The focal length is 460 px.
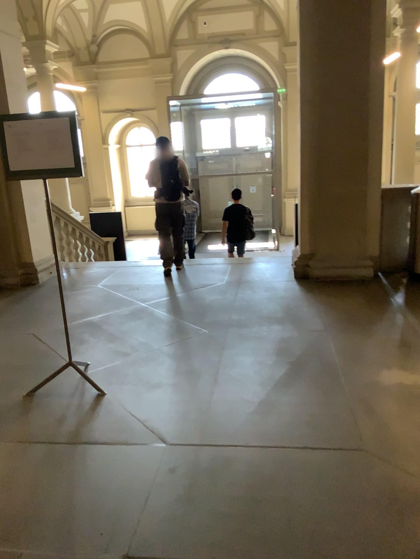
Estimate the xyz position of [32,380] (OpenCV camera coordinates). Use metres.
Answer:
(-1.27, 0.77, 3.34)

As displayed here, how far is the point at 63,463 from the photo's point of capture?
2387 mm

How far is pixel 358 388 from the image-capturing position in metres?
2.94

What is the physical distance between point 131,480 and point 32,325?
2578mm

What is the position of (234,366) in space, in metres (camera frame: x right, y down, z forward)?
(0.18, 0.68, 3.35)

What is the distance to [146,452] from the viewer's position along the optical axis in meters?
2.43

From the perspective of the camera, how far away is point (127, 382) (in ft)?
10.6

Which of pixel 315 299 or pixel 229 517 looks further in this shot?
pixel 315 299

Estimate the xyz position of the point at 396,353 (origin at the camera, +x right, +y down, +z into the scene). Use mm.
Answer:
(1386, 597, 3432)

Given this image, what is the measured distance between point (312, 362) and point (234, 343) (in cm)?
70

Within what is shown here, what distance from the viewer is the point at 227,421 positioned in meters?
2.65

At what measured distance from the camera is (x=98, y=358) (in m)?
3.62

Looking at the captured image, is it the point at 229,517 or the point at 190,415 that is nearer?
the point at 229,517

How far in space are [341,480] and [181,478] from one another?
0.74m

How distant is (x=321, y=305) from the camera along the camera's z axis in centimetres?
458

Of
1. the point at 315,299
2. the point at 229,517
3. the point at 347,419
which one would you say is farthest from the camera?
the point at 315,299

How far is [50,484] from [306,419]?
139 centimetres

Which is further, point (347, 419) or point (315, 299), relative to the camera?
point (315, 299)

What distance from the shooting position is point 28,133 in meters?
2.89

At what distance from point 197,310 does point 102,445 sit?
224 centimetres

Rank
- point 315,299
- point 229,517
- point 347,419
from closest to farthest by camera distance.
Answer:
point 229,517
point 347,419
point 315,299

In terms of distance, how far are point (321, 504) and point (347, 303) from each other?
2863 millimetres

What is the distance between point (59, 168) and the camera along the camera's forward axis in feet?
9.63
